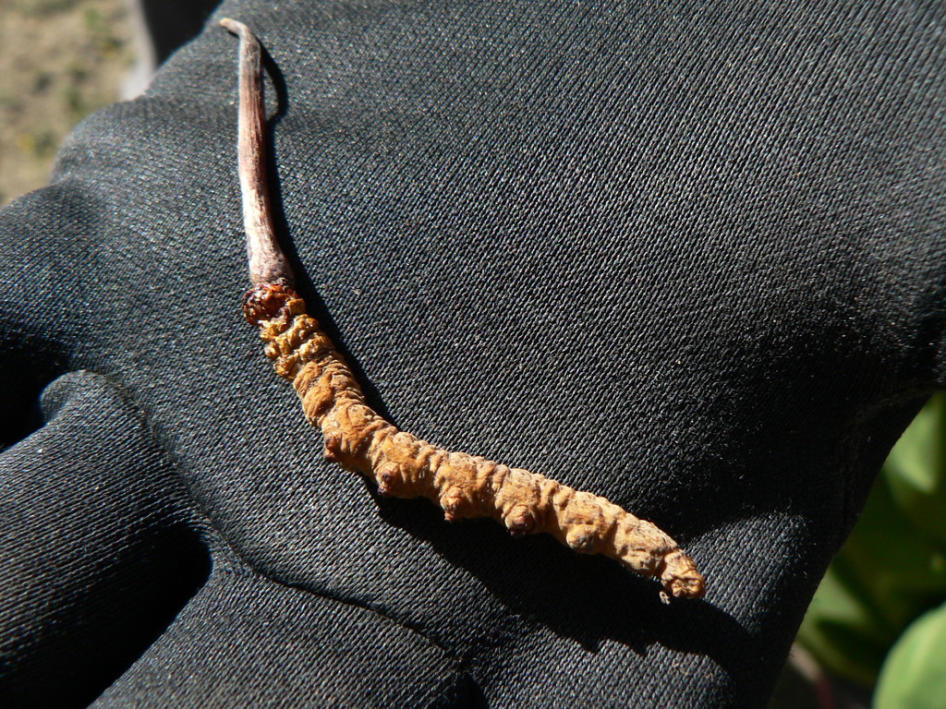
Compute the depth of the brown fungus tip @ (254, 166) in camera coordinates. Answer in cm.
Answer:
9.6 centimeters, roughly.
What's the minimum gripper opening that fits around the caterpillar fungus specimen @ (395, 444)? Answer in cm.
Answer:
Roughly 0.5 centimeters.
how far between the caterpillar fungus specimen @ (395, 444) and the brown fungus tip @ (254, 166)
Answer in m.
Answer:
Roughly 0.029 meters.
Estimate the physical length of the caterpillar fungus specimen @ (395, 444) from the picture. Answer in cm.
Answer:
6.4 centimeters.
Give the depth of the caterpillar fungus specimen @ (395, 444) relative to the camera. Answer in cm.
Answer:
Estimated at 8.9 centimeters.
